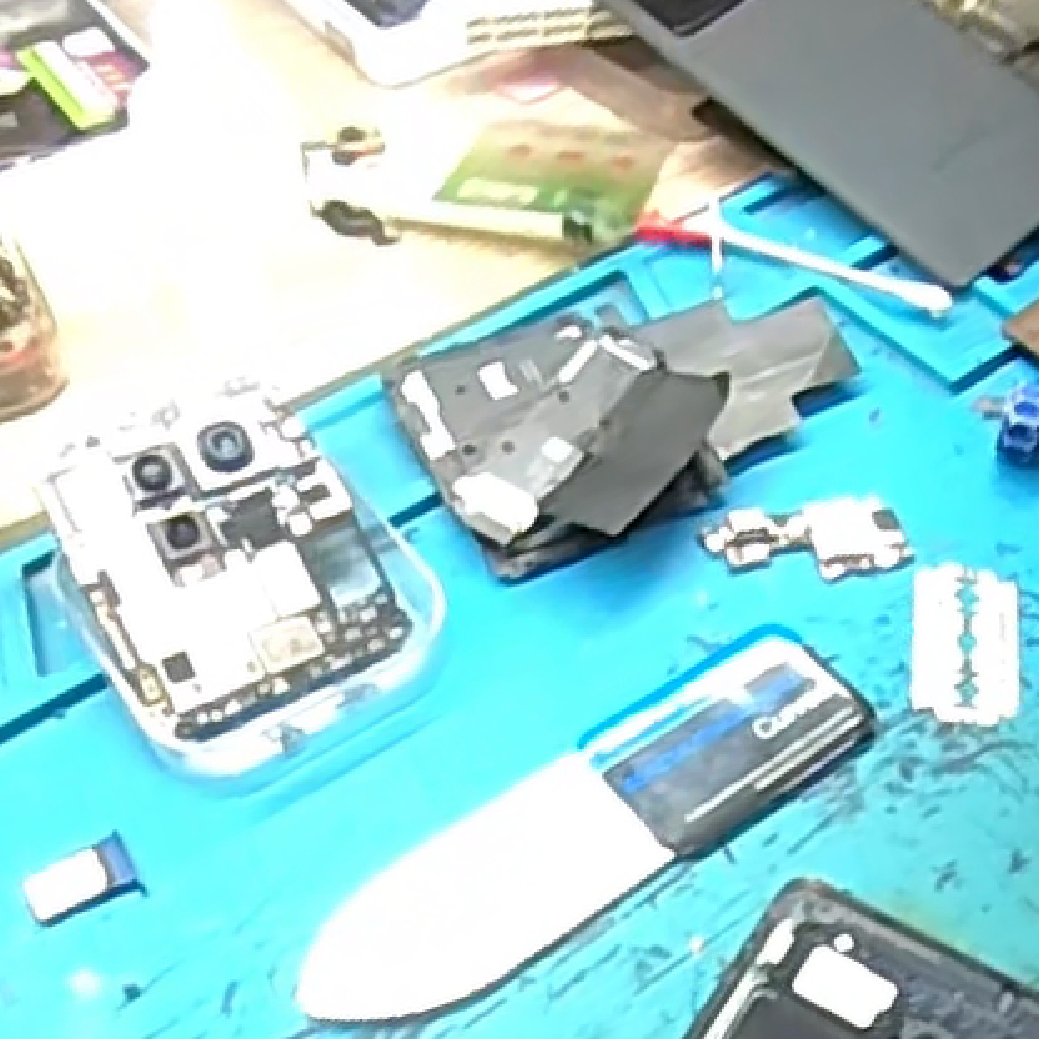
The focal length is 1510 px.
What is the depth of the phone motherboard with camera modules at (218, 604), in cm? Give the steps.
Opposite edges: (139, 406), (341, 738)
True size ~ 7.8 cm
Size in pixels = sqrt((341 - 139)**2 + (738 - 406)**2) = 389 px
Distance from the camera = focal length * true size / size in pixels = 1510 * 7.8 / 389 = 30.3 cm
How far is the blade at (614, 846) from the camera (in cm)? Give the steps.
Opposite edges: (302, 1013), (839, 676)
True size ~ 12.1 cm
Size in pixels = sqrt((839 - 302)**2 + (1013 - 676)**2) = 634 px
Distance from the camera = focal length * true size / size in pixels = 1510 * 12.1 / 634 = 28.8 cm
